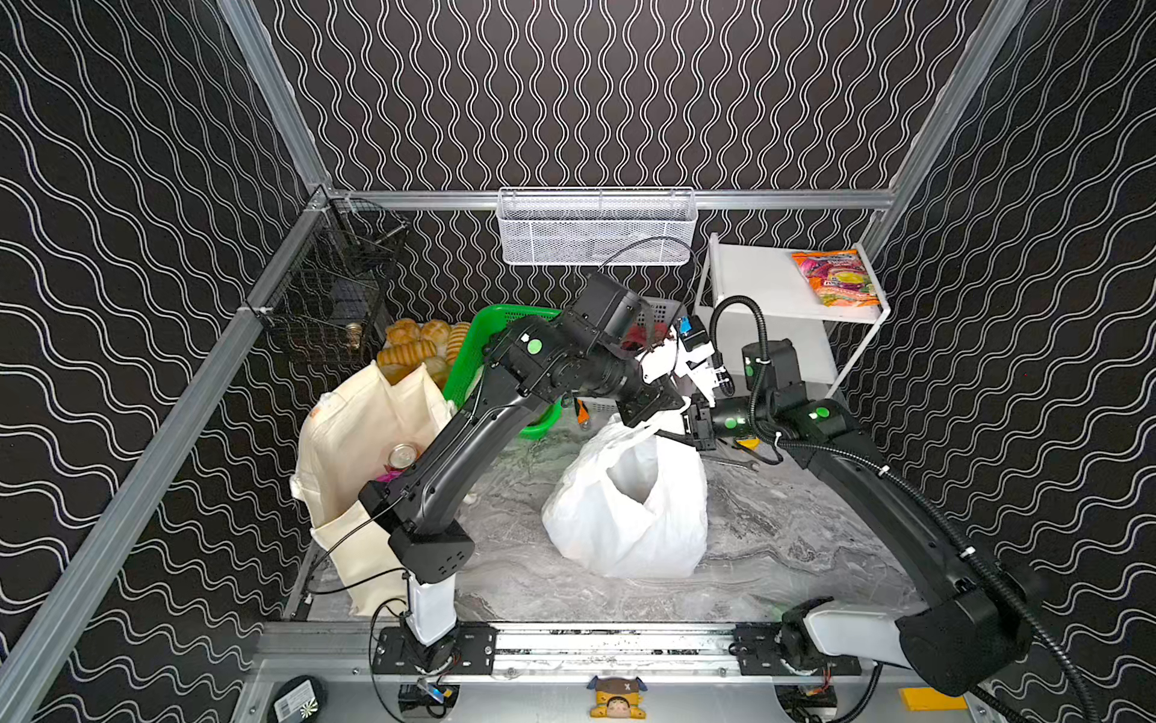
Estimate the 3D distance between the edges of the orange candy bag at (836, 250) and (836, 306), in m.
0.143
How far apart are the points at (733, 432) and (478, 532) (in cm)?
53.8
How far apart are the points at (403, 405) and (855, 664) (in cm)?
88.4
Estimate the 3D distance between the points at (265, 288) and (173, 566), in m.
0.428
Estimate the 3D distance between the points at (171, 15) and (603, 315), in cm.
71.5
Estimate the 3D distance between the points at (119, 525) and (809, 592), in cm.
100.9
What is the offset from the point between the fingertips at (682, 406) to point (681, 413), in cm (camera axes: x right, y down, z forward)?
0.2, 1.0, 1.8
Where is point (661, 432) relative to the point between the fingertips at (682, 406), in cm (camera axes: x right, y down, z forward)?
-2.0, 4.2, 5.4
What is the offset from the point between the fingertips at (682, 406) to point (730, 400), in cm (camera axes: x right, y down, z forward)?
7.1, -0.8, 1.6
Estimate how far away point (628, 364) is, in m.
0.538
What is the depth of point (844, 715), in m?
0.698
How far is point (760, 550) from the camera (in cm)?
87.2
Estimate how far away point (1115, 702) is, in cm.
54.9
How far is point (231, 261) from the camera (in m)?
0.708
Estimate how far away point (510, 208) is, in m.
0.937
